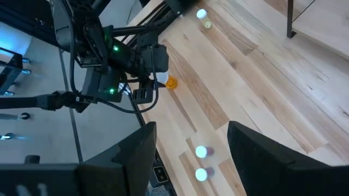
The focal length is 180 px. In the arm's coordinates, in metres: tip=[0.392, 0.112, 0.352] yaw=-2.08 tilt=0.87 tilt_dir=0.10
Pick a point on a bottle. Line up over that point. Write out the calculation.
Bottle: pixel (171, 82)
Spot straight below the gripper: (271, 149)
Error right in the image: about -0.240 m
Error up in the image: about 0.202 m
Image right, in the arm's axes = (cos(yaw), sin(yaw)) = (cos(-2.08), sin(-2.08)) = (-0.487, -0.873)
Image up, in the arm's axes = (-sin(yaw), cos(yaw)) = (0.873, -0.487)
Move = error right * image right + error up * image up = -0.240 * (-0.487, -0.873) + 0.202 * (0.873, -0.487) = (0.293, 0.111) m
Goal = tip + move = (0.392, 0.112) + (0.293, 0.111) = (0.685, 0.223) m
Distance to move = sqrt(0.293^2 + 0.111^2) = 0.313 m
Lined up already (within 0.02 m)? 0.313 >= 0.02, so no
